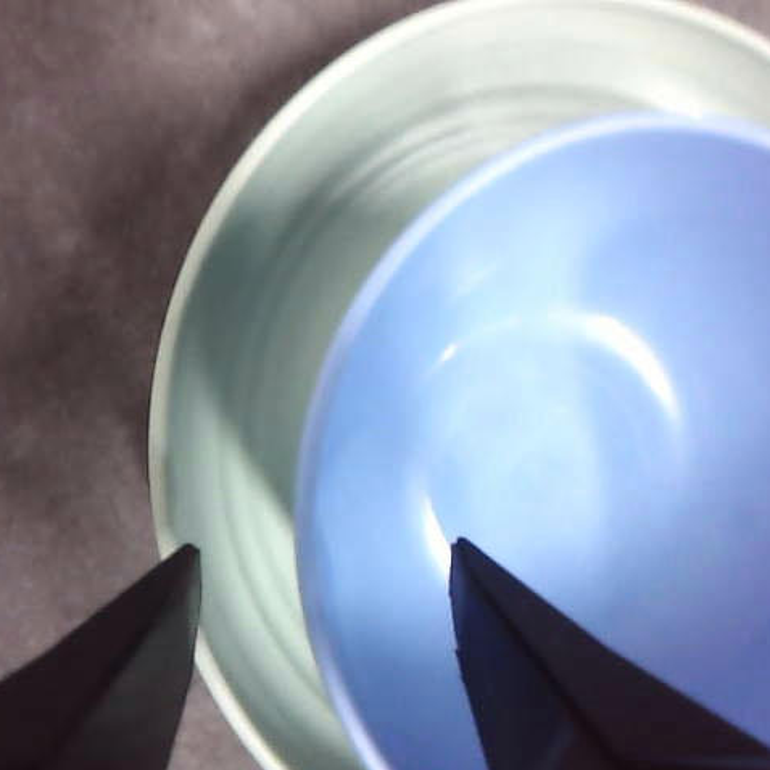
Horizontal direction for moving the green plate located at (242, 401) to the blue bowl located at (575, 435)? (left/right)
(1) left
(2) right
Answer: (2)
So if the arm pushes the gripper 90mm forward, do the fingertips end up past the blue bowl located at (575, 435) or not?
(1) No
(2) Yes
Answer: (2)
